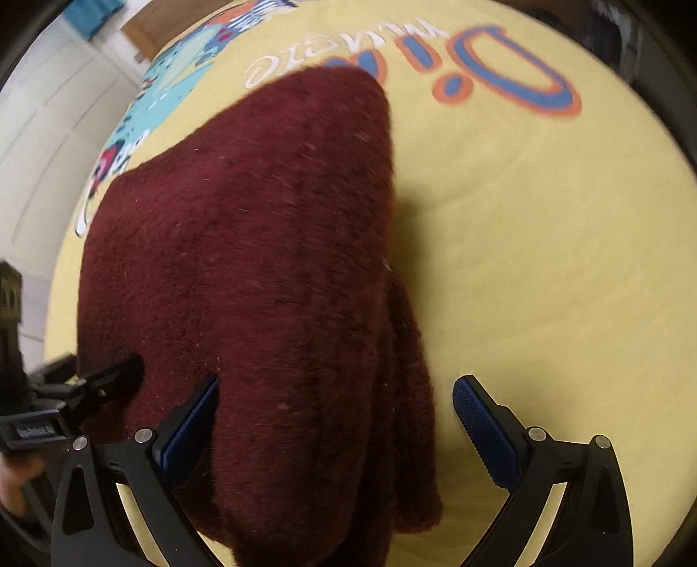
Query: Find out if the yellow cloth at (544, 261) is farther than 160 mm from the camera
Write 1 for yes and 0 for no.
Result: 0
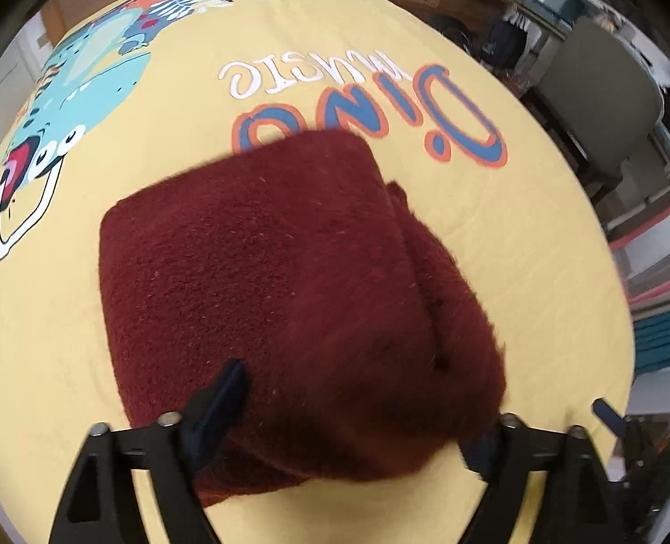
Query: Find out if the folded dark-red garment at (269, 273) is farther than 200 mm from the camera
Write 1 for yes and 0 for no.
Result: 0
